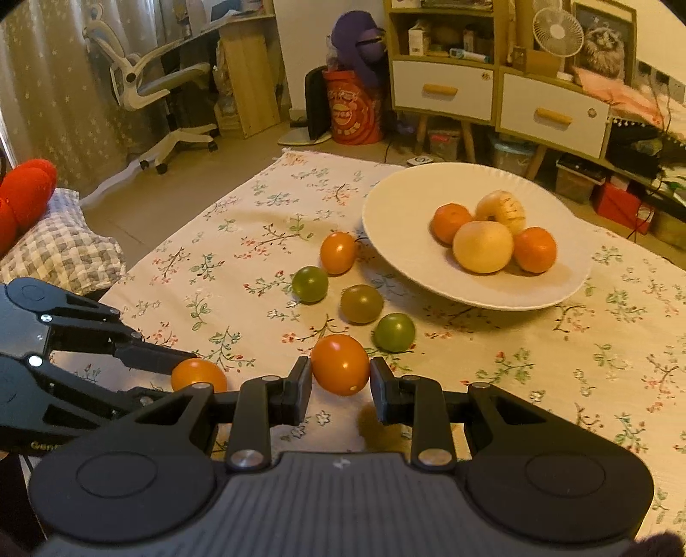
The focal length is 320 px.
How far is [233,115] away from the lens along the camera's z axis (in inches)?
59.27

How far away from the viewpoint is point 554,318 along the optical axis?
0.208 metres

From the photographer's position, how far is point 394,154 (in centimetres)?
116.3

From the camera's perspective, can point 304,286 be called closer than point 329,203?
Yes

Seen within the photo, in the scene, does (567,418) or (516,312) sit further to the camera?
(516,312)

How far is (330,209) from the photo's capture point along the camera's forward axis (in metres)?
0.329

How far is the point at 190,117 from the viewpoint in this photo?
1623 millimetres

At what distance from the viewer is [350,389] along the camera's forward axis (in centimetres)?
14.6

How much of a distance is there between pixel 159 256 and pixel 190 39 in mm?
1717

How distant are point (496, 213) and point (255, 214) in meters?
0.254

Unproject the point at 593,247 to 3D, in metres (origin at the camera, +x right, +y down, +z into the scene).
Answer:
(0.273, -0.048, 0.261)

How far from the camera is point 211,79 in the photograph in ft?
4.474

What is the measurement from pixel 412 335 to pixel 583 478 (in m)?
0.173

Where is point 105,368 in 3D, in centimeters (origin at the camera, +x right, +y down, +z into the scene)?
(-21.4, 7.0, 22.6)

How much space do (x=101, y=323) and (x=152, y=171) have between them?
181.3 cm

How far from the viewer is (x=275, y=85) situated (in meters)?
1.596

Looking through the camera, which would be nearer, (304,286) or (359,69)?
(304,286)

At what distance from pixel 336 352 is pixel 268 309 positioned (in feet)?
0.412

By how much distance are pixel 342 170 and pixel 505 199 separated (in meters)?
0.235

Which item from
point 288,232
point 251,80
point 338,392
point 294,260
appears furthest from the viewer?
point 251,80

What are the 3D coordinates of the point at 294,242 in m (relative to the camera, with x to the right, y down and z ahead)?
(-0.046, -0.049, 0.314)

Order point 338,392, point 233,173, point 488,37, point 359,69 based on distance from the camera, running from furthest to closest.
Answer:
point 233,173
point 359,69
point 488,37
point 338,392

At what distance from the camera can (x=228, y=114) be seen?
1526 millimetres
